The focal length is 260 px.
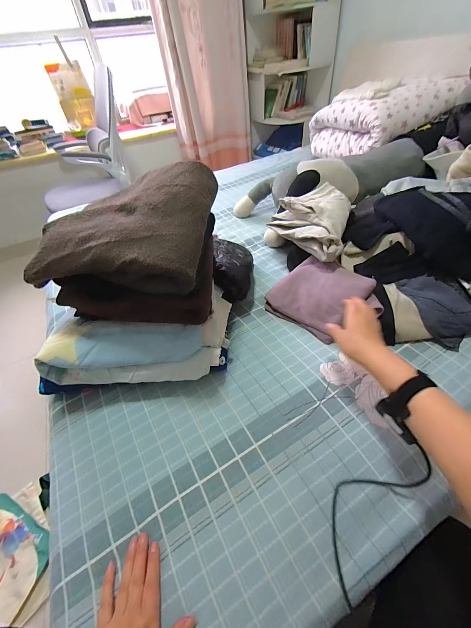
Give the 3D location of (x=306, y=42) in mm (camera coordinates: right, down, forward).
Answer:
(458, -1742, 1675)

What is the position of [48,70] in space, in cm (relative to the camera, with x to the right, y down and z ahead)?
(-125.8, -163.7, 175.8)

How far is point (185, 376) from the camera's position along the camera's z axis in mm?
507

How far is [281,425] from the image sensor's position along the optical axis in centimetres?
47.7

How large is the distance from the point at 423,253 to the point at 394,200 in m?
0.17

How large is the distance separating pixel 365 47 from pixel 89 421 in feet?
8.01

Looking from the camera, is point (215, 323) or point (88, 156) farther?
point (88, 156)

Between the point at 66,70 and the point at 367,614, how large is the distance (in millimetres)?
2926

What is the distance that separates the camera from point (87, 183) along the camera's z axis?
154.6 cm

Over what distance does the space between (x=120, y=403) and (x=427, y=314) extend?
2.231 feet

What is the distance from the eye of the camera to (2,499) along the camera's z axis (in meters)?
0.80

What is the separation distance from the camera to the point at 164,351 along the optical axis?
49.8 centimetres

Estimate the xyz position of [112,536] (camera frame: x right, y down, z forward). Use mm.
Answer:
(-183, 331, 388)

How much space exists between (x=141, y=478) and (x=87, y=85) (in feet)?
8.64

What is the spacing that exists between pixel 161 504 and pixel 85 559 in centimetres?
11.7

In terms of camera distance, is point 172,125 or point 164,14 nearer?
point 164,14

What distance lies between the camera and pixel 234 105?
189.1 cm

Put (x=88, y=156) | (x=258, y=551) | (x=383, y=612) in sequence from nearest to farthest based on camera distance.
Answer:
(x=258, y=551) → (x=383, y=612) → (x=88, y=156)

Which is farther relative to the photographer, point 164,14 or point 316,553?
point 164,14

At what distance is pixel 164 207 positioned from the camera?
42.2 cm

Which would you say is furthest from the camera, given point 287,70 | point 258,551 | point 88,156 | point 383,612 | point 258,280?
point 287,70

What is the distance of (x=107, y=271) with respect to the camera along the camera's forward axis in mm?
398

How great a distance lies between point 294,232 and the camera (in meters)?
0.71
